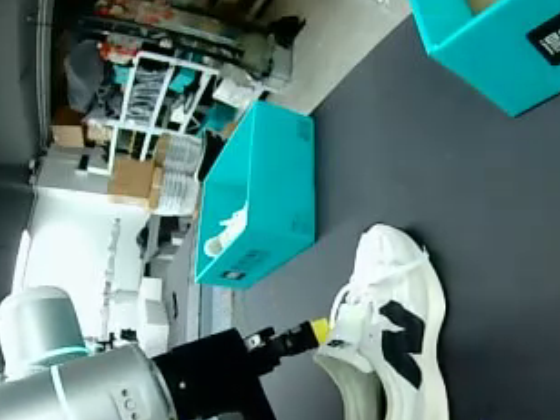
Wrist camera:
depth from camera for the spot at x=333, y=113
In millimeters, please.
around 757 millimeters
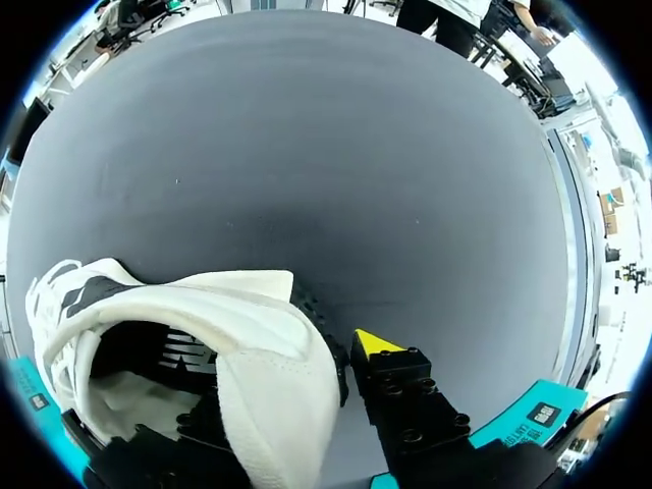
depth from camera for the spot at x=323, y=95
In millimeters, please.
around 162 millimeters
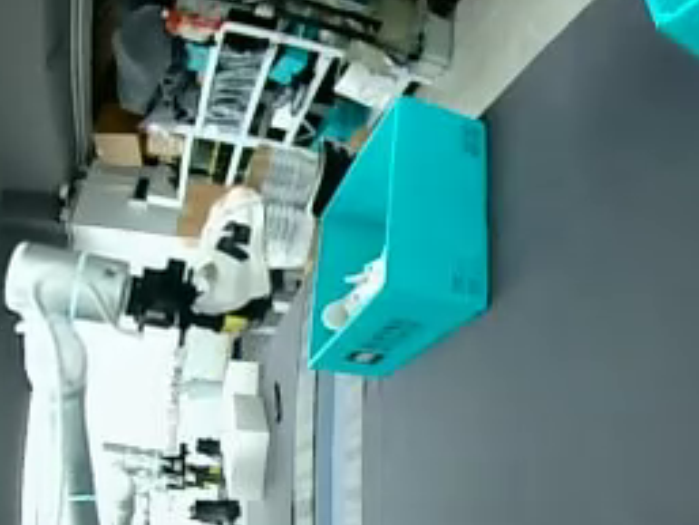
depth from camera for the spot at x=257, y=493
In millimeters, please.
around 2196 millimeters
